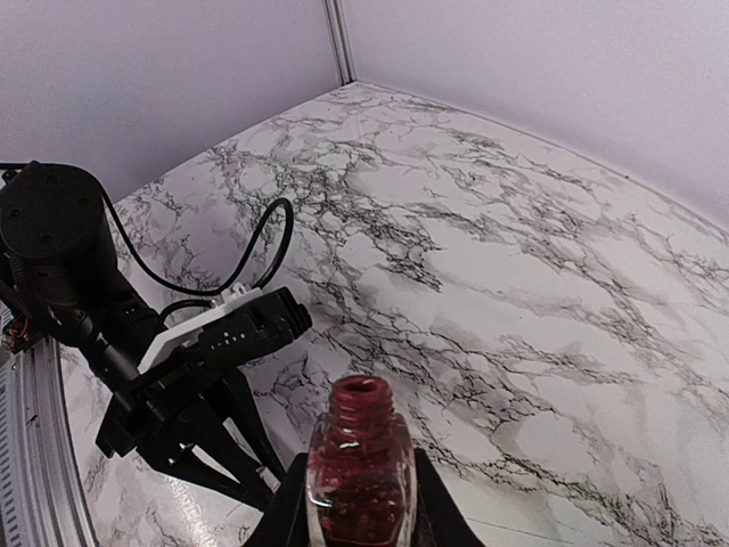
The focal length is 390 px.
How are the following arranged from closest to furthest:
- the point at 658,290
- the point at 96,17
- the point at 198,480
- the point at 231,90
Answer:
the point at 198,480 < the point at 658,290 < the point at 96,17 < the point at 231,90

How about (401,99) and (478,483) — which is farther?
(401,99)

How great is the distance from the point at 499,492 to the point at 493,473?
0.049 feet

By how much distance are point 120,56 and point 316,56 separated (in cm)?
43.0

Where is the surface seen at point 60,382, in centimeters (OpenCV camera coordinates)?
(-33.7, 12.8, 35.0)

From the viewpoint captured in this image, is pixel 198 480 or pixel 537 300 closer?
pixel 198 480

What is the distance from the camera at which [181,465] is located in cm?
19.8

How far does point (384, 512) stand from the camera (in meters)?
0.065

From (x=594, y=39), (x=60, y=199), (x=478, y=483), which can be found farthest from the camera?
(x=594, y=39)

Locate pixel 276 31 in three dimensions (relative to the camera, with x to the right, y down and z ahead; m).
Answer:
(-0.166, -0.502, 0.712)

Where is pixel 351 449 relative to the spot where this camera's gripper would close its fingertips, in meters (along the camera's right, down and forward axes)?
(-0.002, -0.018, -0.025)

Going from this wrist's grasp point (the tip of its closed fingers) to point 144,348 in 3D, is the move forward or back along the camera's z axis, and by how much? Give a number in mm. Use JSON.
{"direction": "forward", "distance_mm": 109}

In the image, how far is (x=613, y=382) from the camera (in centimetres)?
25.8

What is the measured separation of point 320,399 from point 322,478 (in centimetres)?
24.2

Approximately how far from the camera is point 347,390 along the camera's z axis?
0.072 m

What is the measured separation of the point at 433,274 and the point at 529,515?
0.233 meters

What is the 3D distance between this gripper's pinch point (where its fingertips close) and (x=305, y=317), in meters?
0.099

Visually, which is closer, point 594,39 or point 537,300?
point 537,300

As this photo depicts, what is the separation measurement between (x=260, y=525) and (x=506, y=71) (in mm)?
650

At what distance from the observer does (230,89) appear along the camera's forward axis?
71.7cm

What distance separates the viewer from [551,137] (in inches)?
20.84

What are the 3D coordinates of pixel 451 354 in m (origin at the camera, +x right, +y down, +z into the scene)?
(0.079, 0.069, 0.309)

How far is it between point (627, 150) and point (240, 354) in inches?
21.58

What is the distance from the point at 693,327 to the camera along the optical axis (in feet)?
0.882

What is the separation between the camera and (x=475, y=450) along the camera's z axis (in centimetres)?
24.9

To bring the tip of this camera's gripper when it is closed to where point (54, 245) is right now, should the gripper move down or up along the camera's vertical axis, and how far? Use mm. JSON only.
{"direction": "up", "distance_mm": 63}

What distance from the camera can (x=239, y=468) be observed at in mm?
196
